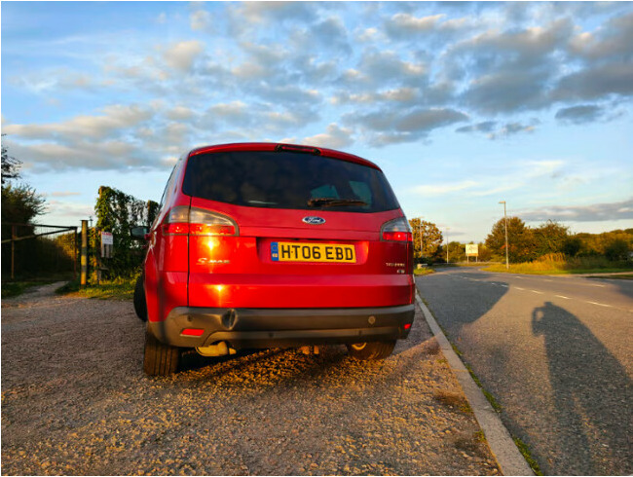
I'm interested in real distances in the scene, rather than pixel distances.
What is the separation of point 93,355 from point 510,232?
70.0 m

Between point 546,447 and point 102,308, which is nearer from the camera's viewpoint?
point 546,447

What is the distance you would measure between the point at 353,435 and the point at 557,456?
1066 millimetres

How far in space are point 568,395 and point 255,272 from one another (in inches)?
97.3

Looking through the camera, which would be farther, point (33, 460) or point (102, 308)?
point (102, 308)

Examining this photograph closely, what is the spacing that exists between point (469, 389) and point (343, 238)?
1.47m

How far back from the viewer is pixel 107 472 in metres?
2.17

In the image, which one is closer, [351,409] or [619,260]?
[351,409]

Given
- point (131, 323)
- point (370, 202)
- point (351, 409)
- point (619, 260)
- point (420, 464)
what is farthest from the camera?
point (619, 260)

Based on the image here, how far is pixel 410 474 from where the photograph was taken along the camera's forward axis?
218 cm

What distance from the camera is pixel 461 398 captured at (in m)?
3.29

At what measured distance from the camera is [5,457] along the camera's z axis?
2.34 meters

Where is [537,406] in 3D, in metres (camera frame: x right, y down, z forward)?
(1.51, 1.15, 3.21)

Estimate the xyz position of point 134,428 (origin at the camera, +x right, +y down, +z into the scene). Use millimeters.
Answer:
(-1048, 1099, 2703)

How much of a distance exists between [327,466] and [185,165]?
7.44 feet

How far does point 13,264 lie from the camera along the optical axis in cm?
1218

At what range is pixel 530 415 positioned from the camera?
3039mm

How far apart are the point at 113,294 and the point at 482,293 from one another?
9243 mm

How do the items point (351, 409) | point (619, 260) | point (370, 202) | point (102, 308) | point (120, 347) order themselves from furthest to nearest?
1. point (619, 260)
2. point (102, 308)
3. point (120, 347)
4. point (370, 202)
5. point (351, 409)

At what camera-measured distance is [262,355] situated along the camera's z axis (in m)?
4.64

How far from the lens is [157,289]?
327 cm

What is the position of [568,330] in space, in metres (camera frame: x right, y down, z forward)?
(3.41, 1.25, 6.34)

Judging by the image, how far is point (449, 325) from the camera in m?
6.94
